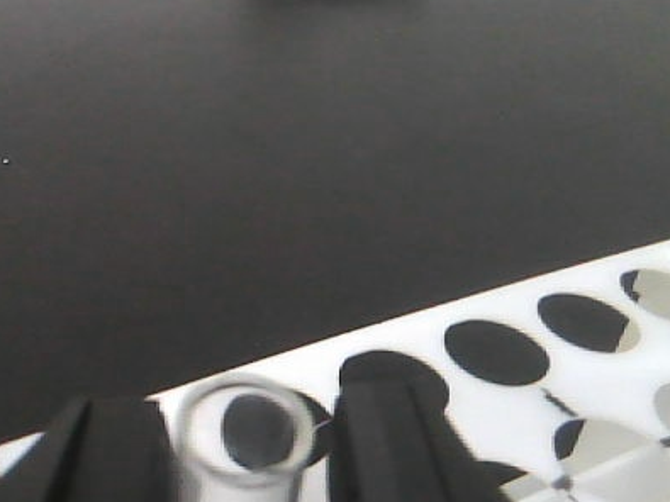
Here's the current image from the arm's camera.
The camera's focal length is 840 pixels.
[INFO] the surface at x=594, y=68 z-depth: 611 millimeters
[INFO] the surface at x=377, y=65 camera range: 575 millimeters
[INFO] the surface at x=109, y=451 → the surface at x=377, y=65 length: 503 millimeters
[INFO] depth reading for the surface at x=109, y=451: 99 millimeters
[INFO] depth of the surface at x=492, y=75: 582 millimeters
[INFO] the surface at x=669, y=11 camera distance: 741 millimeters
